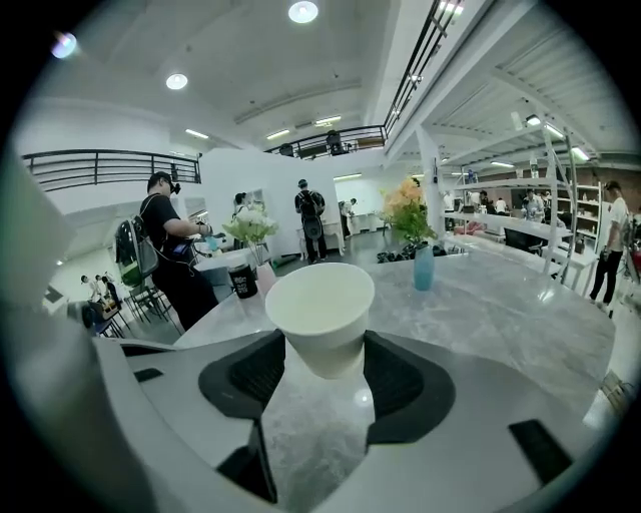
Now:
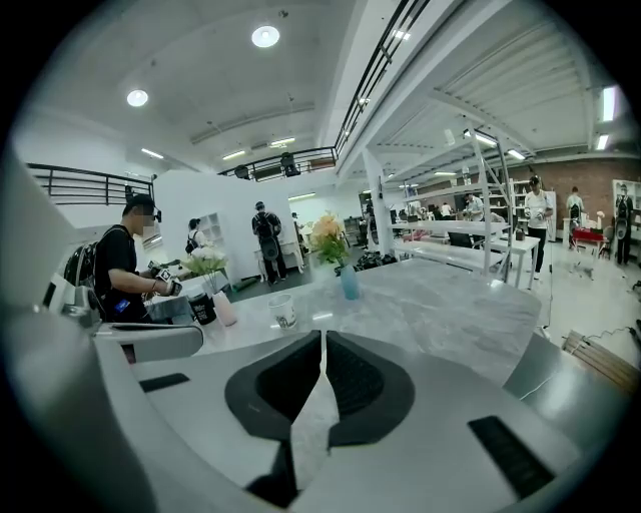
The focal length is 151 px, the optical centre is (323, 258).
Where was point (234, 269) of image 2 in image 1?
[276, 245]
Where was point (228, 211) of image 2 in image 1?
[272, 188]
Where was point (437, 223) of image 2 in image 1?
[494, 218]
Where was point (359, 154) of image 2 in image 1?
[412, 134]
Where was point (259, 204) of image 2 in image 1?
[302, 183]
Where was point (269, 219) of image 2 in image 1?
[313, 198]
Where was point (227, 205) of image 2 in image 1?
[271, 182]
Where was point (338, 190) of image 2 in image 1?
[385, 172]
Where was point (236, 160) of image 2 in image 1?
[281, 139]
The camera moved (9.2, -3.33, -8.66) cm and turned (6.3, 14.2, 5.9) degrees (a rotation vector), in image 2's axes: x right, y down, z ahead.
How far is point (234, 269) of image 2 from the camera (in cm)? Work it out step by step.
Same point in image 1: (276, 245)
Lens distortion: too large to triangulate
Depth ≈ 336.7 cm
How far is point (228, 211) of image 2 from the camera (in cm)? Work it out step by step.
Same point in image 1: (272, 188)
Lens distortion: too large to triangulate
Depth ≈ 318.7 cm
